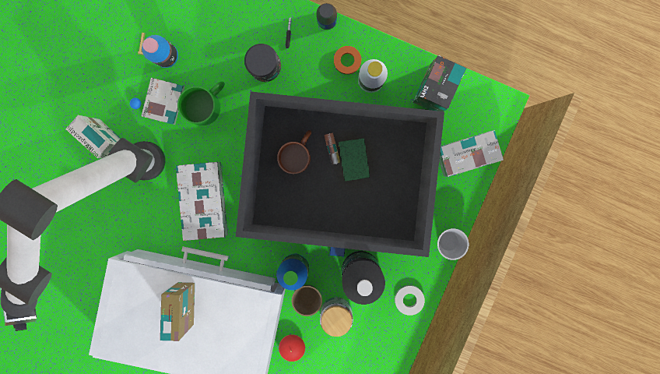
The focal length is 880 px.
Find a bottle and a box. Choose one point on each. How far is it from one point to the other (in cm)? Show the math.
Bottle: pixel (372, 75), depth ≈ 180.8 cm
Box: pixel (93, 135), depth ≈ 186.4 cm
Offset in the image plane ≈ 59.6 cm
Depth offset = 186.4 - 180.8 = 5.6 cm
Distance = sqrt(offset in the image plane^2 + depth offset^2) = sqrt(59.6^2 + 5.6^2) = 59.9 cm
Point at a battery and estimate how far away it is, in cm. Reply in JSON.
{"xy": [331, 149], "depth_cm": 201.0}
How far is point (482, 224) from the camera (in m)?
2.216
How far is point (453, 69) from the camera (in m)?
1.852
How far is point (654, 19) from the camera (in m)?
2.763
